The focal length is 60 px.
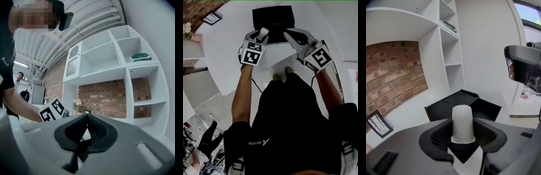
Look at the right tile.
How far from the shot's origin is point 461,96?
0.309 meters

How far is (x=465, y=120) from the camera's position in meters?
0.095

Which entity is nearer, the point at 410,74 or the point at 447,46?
the point at 410,74

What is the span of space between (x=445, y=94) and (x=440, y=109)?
0.609ft

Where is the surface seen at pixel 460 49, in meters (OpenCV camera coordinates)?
(0.059, -0.368, 0.490)

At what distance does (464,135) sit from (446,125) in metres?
0.039

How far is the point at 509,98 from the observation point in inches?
23.27

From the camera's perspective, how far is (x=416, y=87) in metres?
0.485

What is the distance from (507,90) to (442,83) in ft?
2.783

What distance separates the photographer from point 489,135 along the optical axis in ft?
0.167

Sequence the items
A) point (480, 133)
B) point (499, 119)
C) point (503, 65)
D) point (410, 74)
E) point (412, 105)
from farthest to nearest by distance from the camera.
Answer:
1. point (503, 65)
2. point (410, 74)
3. point (412, 105)
4. point (499, 119)
5. point (480, 133)

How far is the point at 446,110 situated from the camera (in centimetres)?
22.8

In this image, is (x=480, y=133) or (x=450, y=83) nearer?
(x=480, y=133)

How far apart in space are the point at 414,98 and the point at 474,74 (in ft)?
2.490

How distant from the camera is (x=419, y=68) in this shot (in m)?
0.498

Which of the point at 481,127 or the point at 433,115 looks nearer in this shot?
the point at 481,127

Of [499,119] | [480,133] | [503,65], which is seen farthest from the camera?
[503,65]

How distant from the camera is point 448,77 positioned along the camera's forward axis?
2.218 ft

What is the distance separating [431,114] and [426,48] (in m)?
0.410

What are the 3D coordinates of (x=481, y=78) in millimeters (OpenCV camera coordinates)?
(388, -126, 733)

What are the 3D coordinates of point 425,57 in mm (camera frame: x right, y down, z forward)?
(-212, -220, 382)

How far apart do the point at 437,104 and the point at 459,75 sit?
411 millimetres

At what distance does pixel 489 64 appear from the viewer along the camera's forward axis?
2.001 ft
